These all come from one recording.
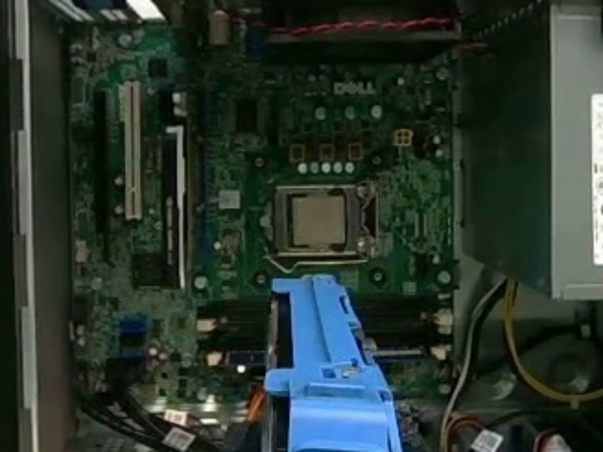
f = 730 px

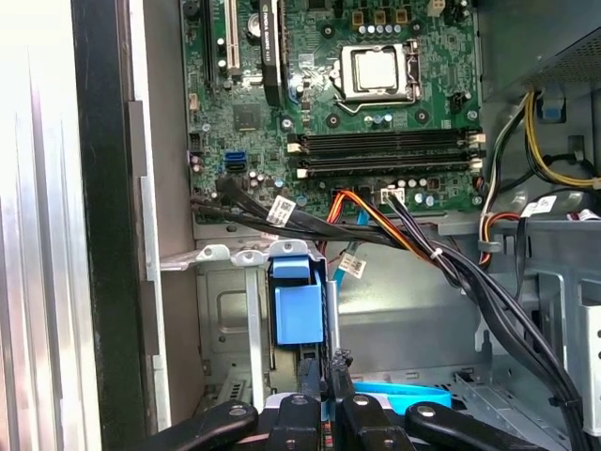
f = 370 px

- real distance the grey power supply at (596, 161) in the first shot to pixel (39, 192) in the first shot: 255 millimetres
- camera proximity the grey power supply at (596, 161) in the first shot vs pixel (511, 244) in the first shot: the grey power supply at (596, 161) in the first shot
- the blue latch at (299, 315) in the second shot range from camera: 171 millimetres
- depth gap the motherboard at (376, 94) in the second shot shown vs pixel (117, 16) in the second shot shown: 158 millimetres
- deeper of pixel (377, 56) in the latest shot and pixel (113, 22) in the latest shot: pixel (377, 56) in the latest shot
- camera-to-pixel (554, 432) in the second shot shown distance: 242 millimetres
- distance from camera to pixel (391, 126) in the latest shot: 312 millimetres
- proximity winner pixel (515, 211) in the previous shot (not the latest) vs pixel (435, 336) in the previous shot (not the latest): pixel (515, 211) in the previous shot (not the latest)
